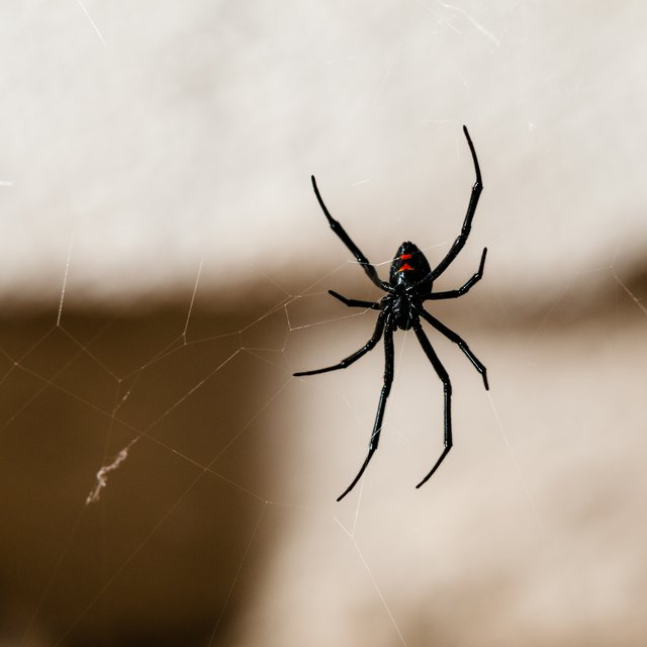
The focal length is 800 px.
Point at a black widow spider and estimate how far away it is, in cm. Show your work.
Location: (409, 311)
Edges: (340, 499), (464, 126)
Apparent span = sqrt((464 - 340)^2 + (499 - 126)^2) = 393 px
True span: about 4.1 cm
Distance = focal length * true span / apparent span = 800 * 4.1 / 393 = 8.3 cm
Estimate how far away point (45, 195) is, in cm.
12.1
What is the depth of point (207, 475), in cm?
12.6
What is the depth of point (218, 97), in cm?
12.4
